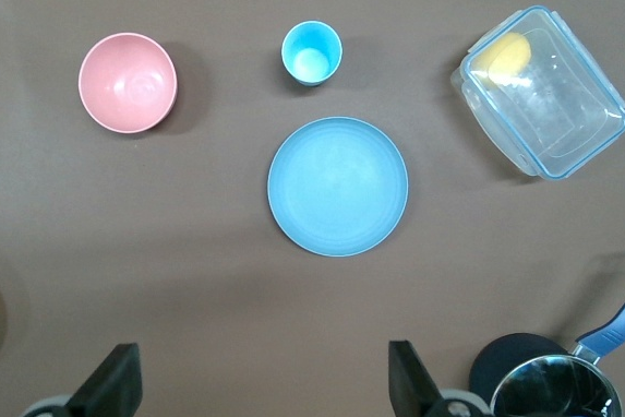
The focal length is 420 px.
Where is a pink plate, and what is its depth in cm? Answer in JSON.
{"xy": [128, 80], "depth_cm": 61.5}
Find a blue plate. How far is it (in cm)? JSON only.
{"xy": [338, 175], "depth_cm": 62.2}
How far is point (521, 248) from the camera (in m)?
0.622
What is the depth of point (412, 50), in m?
0.610
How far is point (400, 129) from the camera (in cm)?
61.8
